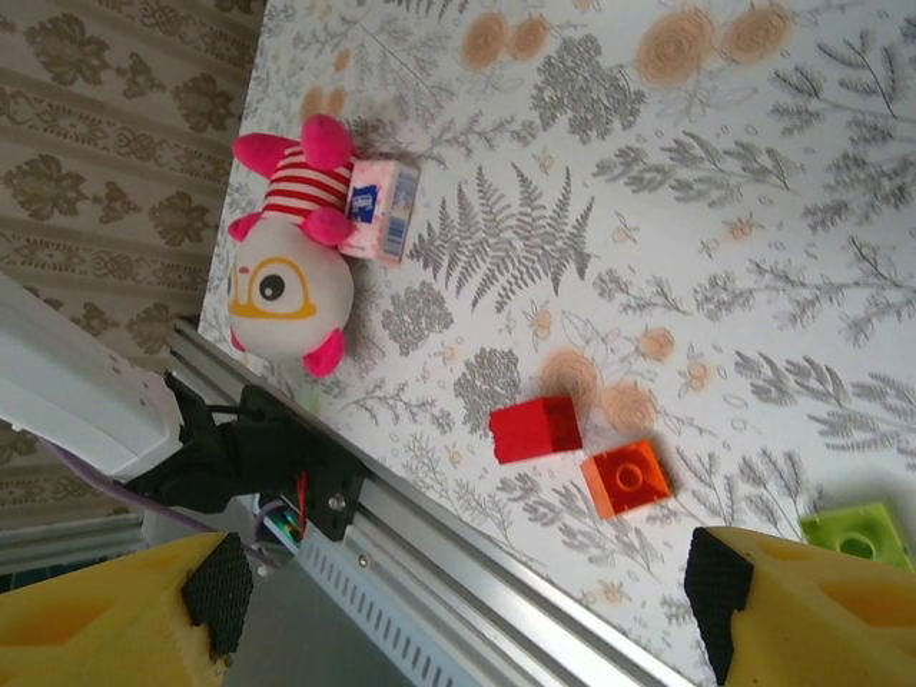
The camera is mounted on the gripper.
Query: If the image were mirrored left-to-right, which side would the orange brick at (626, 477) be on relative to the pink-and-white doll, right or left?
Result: Left.
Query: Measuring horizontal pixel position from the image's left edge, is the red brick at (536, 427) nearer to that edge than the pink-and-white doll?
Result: No.
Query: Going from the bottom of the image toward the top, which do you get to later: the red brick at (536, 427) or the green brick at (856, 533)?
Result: The red brick.
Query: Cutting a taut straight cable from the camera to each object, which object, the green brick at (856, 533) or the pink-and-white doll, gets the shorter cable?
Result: The green brick.
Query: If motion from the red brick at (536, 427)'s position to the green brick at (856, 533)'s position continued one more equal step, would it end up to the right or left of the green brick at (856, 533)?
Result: Right.
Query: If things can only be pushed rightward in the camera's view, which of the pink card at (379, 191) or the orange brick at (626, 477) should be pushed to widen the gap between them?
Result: The orange brick.
